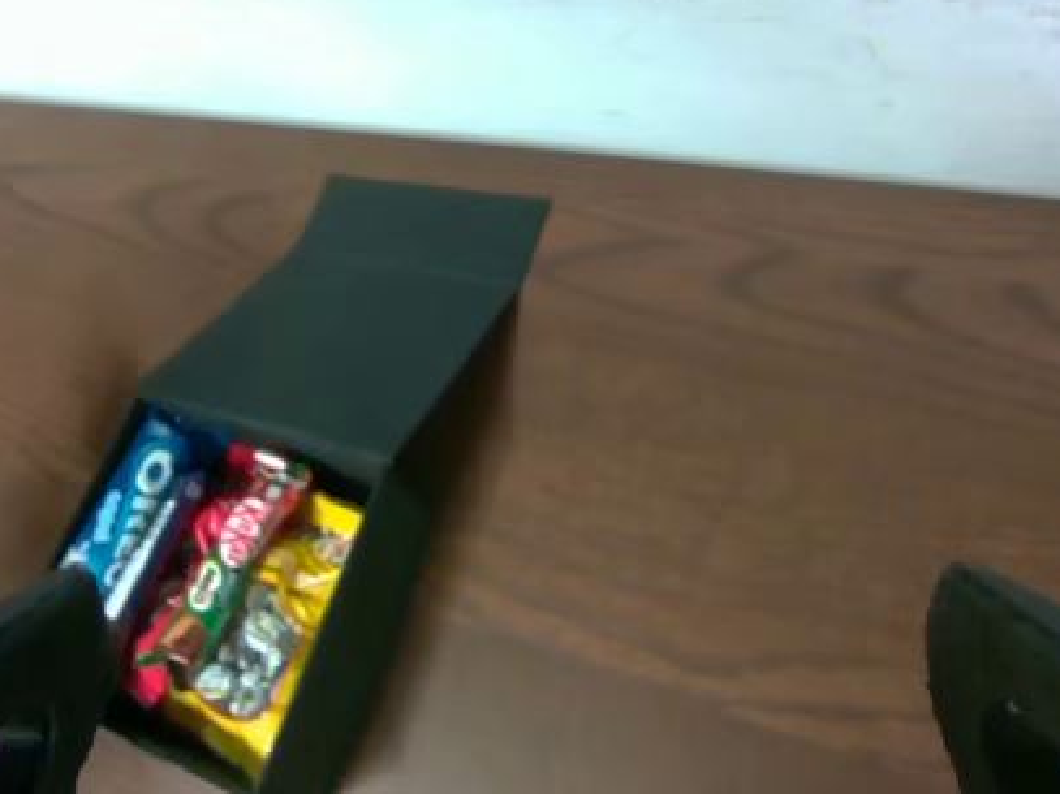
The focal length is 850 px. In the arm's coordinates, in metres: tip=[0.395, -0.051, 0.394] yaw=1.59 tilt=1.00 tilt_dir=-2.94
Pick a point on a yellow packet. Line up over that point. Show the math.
Yellow packet: pixel (233, 706)
Spot straight below the gripper: (725, 784)
Error right in the image ≈ -0.258 m
Error up in the image ≈ 0.037 m
Image right, in the arm's axes = (cos(yaw), sin(yaw)) = (cos(1.59), sin(1.59)) = (-0.019, 1.000)
Image up, in the arm's axes = (-sin(yaw), cos(yaw)) = (-1.000, -0.019)
Move = error right * image right + error up * image up = -0.258 * (-0.019, 1.000) + 0.037 * (-1.000, -0.019) = (-0.032, -0.259) m
Target = tip + move = (0.395, -0.051) + (-0.032, -0.259) = (0.363, -0.310) m
Length of the move = sqrt((-0.032)^2 + (-0.259)^2) = 0.261 m
Already lined up (within 0.02 m)? 0.261 >= 0.02, so no
